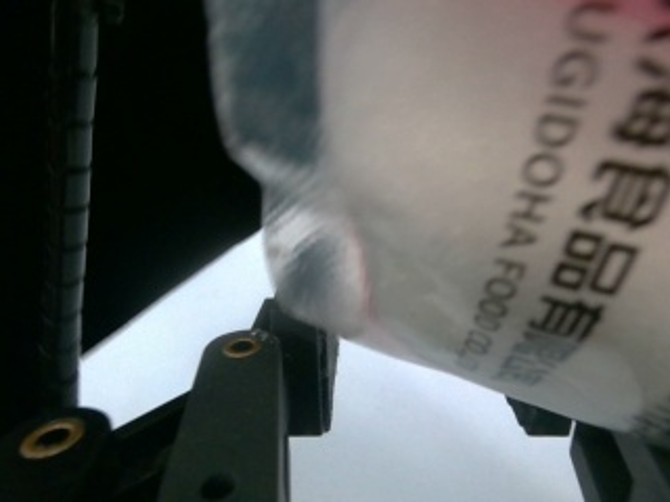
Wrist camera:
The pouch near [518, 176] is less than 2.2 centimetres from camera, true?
Nope
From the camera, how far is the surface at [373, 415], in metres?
0.264 metres
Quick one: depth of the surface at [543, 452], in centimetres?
21.4 centimetres
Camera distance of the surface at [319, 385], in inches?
3.2 inches
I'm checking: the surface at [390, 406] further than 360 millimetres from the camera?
Nope
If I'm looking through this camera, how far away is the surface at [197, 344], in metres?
0.362 metres
